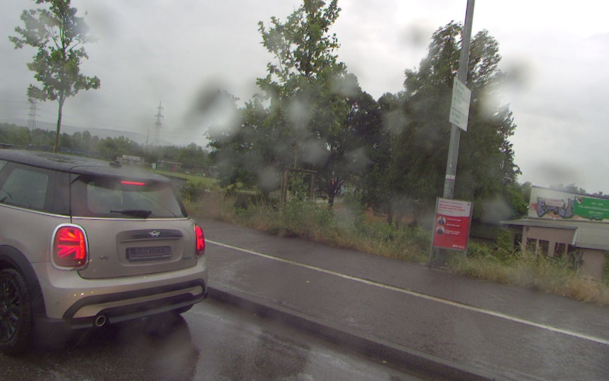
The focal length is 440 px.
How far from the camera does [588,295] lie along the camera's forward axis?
6733 mm

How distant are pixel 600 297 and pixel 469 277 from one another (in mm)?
1911

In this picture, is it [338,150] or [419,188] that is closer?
[419,188]

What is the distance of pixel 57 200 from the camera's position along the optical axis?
3372 millimetres

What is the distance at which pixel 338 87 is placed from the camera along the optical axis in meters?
10.1

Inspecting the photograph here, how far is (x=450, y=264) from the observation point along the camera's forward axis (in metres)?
7.72

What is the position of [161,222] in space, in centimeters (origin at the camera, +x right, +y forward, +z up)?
(-121, 377, -26)

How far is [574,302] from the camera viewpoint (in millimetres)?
6473

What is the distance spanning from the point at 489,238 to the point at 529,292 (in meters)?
45.7

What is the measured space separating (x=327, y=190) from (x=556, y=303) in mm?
38392

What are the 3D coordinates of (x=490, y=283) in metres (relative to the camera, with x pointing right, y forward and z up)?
(3.14, 7.22, -1.50)

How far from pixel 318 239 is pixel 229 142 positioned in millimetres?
34885

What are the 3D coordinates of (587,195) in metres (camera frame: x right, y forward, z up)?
(31.80, 47.83, -0.49)

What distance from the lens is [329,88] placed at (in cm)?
1113

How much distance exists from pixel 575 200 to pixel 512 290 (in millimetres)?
49847

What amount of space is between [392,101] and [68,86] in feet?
94.1

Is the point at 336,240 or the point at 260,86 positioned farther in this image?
the point at 260,86

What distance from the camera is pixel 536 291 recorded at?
6.91m

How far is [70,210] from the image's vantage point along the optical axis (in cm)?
339

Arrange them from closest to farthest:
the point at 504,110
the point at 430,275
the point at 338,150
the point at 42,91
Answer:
the point at 430,275, the point at 42,91, the point at 504,110, the point at 338,150

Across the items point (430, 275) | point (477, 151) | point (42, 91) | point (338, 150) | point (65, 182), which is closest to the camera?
point (65, 182)

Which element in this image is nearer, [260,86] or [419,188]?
[260,86]

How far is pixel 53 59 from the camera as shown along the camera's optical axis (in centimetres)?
1735
